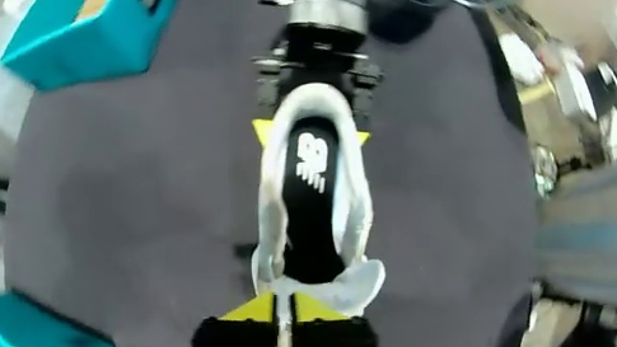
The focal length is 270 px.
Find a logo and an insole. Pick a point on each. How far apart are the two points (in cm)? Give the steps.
Logo: pixel (311, 151), depth ≈ 27.9 cm
Insole: pixel (314, 262), depth ≈ 27.0 cm
Gap across the image ≈ 11.5 cm
Depth gap = 27.9 - 27.0 = 0.9 cm
Straight-line distance = sqrt(gap across the image^2 + depth gap^2) = sqrt(11.5^2 + 0.9^2) = 11.5 cm
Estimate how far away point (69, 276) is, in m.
0.298
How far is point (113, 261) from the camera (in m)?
0.302
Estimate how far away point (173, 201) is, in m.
0.314
